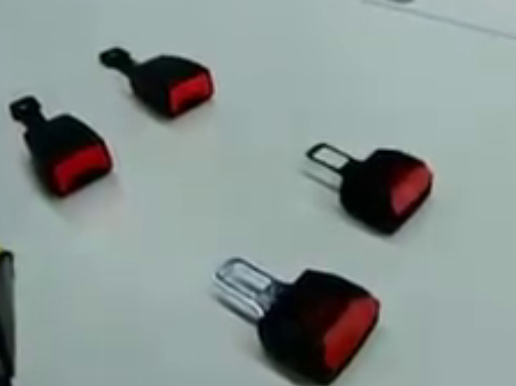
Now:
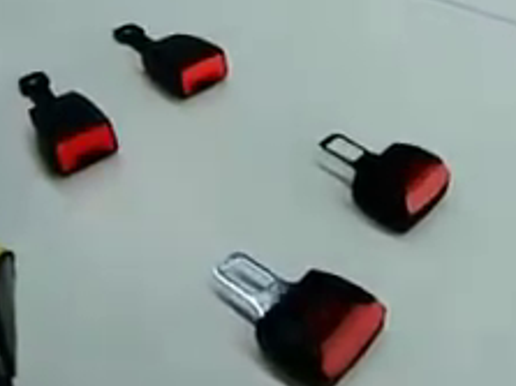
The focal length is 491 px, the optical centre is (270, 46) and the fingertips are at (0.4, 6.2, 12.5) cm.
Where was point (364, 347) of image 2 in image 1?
[361, 342]
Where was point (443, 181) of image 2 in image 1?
[426, 183]
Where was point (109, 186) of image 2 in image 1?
[106, 203]
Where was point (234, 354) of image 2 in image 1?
[236, 354]
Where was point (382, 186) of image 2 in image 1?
[368, 190]
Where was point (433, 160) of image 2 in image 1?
[416, 164]
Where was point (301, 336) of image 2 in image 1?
[300, 334]
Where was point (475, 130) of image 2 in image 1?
[456, 134]
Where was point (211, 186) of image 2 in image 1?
[205, 198]
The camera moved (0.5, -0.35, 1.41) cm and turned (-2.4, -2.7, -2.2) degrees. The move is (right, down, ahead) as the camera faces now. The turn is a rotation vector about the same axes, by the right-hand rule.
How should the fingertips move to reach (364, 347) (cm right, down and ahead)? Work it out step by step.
Match in image 1: (361, 342)
Lens distortion: too large to triangulate
Depth by eye ≈ 19.0 cm
Right of the camera ≈ 4.3 cm
Down from the camera ≈ 13.8 cm
From the fingertips = (right, down, depth) − fingertips = (4.3, 13.8, 19.0) − (0.4, 6.2, 12.5) = (3.9, 7.6, 6.5) cm
Between the fingers? no
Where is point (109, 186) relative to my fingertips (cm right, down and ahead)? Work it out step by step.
Match in image 1: (106, 203)
Lens distortion: too large to triangulate
Depth by eye ≈ 30.8 cm
Right of the camera ≈ -10.8 cm
Down from the camera ≈ 9.4 cm
From the fingertips = (right, down, depth) − fingertips = (-10.8, 9.4, 30.8) − (0.4, 6.2, 12.5) = (-11.2, 3.2, 18.3) cm
Between the fingers? no
